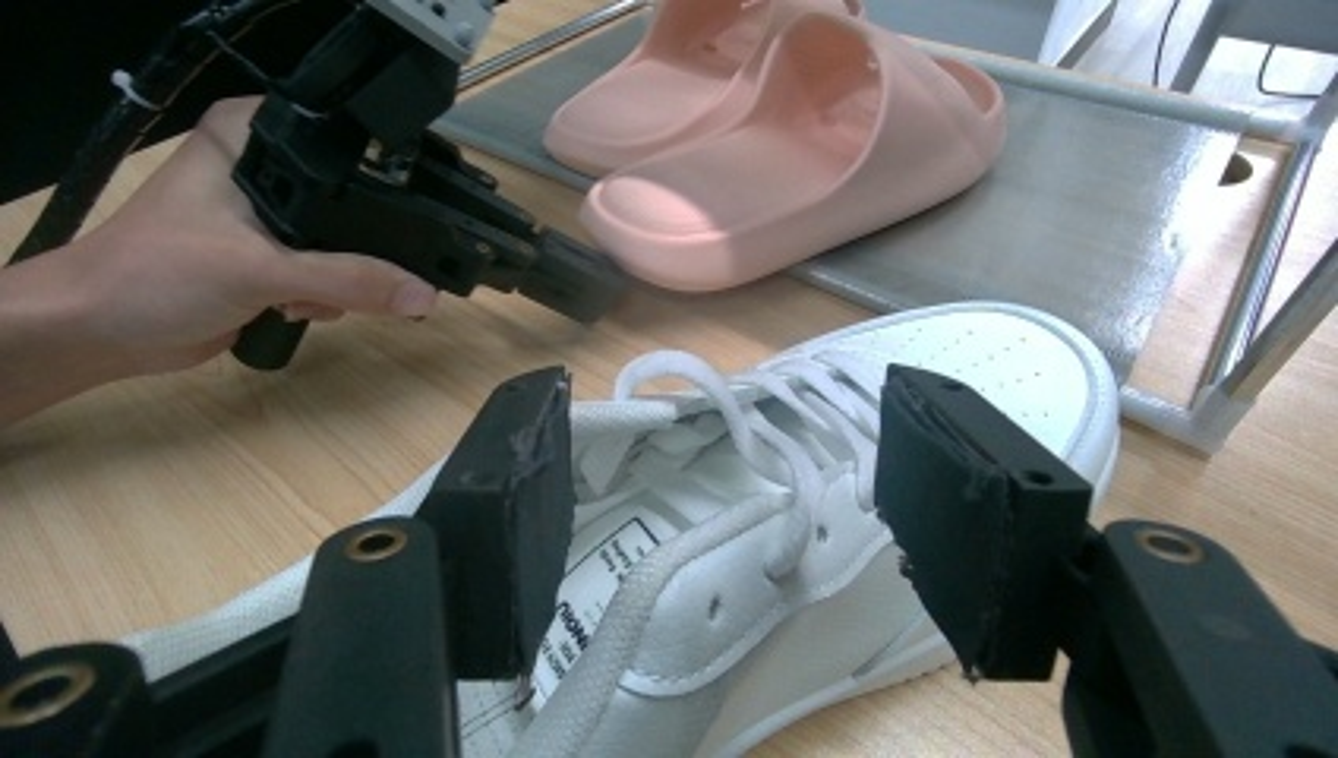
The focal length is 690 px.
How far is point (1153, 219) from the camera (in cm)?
33.1
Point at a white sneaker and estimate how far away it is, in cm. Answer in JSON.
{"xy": [740, 614], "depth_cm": 11.6}
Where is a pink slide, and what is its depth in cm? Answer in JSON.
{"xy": [689, 219], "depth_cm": 29.6}
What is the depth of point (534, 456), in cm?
8.1
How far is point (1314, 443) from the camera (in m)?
0.24
